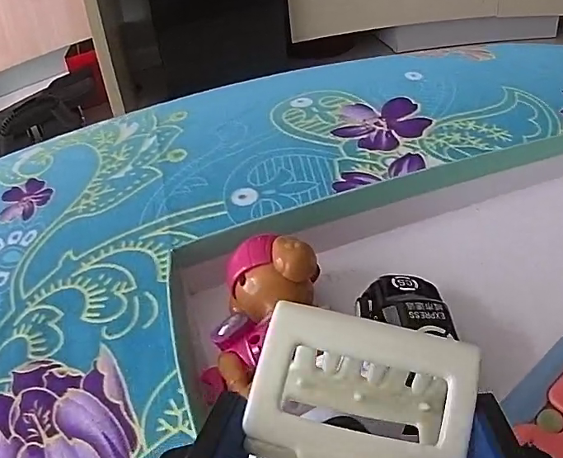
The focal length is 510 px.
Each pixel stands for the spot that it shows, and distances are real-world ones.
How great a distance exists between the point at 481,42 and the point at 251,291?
5.068 feet

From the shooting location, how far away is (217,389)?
0.186 meters

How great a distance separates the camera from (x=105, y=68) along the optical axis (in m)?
0.890

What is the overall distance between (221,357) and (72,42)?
1.319 meters

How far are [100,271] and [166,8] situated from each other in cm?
101.7

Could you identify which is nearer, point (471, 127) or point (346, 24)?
point (471, 127)

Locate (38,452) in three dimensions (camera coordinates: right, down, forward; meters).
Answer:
(-0.110, 0.094, 0.189)

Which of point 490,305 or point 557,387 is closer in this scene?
point 557,387

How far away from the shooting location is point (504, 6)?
4.347 ft

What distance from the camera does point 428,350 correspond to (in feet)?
0.358

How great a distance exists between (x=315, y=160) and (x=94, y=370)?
17.4cm

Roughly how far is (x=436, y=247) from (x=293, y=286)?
0.281ft

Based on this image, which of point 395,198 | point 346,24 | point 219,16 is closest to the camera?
point 395,198

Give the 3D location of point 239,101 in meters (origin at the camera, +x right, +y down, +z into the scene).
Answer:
(-0.032, -0.093, 0.365)

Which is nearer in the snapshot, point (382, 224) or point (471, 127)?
point (382, 224)

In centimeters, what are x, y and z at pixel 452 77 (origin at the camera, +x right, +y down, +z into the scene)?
(12.8, -11.9, 36.3)

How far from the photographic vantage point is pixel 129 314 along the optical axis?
0.788 ft

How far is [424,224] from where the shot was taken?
0.254m

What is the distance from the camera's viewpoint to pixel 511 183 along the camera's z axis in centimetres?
26.2

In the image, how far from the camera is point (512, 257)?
22.9 centimetres

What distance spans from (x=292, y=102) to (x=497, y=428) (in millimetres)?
297

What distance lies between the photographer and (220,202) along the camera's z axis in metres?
0.288

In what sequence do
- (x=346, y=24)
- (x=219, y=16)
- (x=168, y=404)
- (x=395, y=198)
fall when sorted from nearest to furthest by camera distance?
(x=168, y=404), (x=395, y=198), (x=219, y=16), (x=346, y=24)
